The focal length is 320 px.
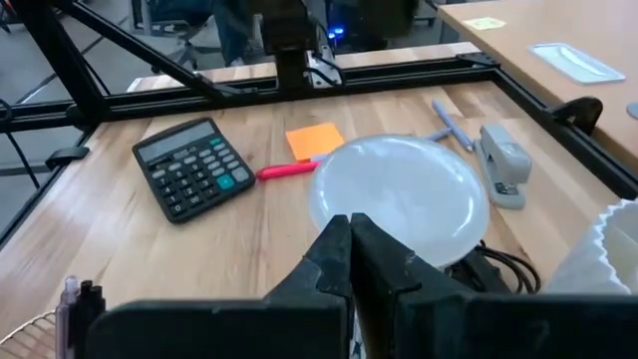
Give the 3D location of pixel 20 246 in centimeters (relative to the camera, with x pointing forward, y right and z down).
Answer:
(36.9, -34.2, 7.9)

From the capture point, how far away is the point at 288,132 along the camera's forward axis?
49.7 centimetres

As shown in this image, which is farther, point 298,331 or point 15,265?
point 15,265

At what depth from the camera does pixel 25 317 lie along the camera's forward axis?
305 mm

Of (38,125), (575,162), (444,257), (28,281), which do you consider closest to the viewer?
(444,257)

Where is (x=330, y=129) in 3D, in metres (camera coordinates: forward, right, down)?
(0.493, 0.018, -0.074)

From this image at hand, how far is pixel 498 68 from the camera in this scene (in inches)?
22.26

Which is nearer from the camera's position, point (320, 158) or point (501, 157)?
point (501, 157)

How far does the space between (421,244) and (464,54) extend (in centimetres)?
57.3

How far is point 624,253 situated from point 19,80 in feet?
11.56

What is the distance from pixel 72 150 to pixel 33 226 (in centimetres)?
15.3

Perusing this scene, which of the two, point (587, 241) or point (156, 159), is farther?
point (156, 159)

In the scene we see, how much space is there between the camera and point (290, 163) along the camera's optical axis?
445 mm

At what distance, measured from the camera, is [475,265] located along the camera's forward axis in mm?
290

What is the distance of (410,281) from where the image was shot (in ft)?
0.21

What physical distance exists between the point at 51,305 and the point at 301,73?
0.45 meters

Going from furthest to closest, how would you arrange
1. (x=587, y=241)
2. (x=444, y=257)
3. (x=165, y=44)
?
(x=165, y=44) > (x=587, y=241) > (x=444, y=257)

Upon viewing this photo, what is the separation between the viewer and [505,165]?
355 mm

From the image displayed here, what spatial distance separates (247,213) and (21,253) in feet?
0.84

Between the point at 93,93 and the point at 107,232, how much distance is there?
293 mm

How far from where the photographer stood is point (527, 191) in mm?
373

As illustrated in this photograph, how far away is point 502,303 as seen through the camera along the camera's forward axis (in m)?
0.03

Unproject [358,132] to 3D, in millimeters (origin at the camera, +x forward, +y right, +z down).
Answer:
(486, 59, -68)
